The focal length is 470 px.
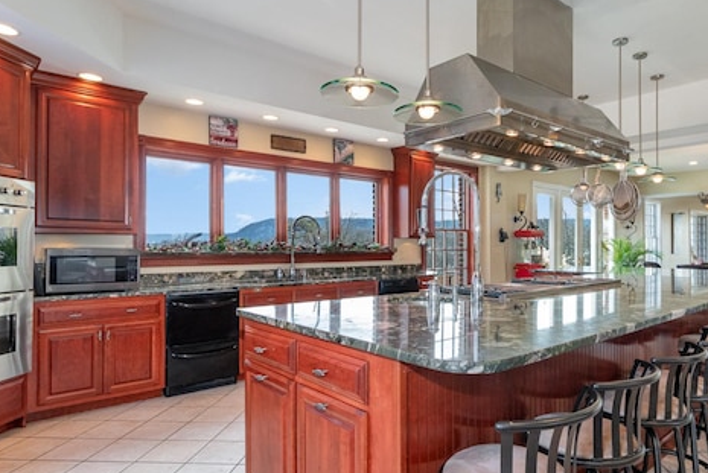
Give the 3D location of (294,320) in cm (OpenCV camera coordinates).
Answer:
(-23, 33, 185)

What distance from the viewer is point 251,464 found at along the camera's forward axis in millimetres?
2111

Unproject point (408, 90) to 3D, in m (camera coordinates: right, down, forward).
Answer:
(0.62, -1.58, 5.12)

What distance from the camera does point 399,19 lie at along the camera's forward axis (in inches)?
137

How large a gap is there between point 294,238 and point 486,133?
9.77ft

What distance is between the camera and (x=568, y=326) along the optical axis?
1.68 metres

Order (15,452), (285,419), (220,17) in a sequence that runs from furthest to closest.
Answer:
1. (220,17)
2. (15,452)
3. (285,419)

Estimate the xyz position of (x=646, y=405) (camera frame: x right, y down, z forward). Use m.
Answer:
(1.20, 0.70, 1.77)

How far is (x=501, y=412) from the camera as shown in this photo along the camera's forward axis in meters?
1.59

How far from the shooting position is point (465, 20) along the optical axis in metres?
3.42

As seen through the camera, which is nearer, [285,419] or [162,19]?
[285,419]

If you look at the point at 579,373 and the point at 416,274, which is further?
the point at 416,274

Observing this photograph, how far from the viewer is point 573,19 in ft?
10.7

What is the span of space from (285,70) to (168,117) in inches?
45.9

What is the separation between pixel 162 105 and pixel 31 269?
6.06 ft

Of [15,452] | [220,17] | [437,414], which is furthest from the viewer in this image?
[220,17]

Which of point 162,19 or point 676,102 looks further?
point 676,102

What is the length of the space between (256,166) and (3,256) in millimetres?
2383

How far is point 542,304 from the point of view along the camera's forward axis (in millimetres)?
2330

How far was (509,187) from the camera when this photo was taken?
6870 millimetres

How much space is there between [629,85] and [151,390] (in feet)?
17.5

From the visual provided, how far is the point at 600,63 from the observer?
13.4 feet

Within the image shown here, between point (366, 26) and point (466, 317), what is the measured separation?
2.59 metres
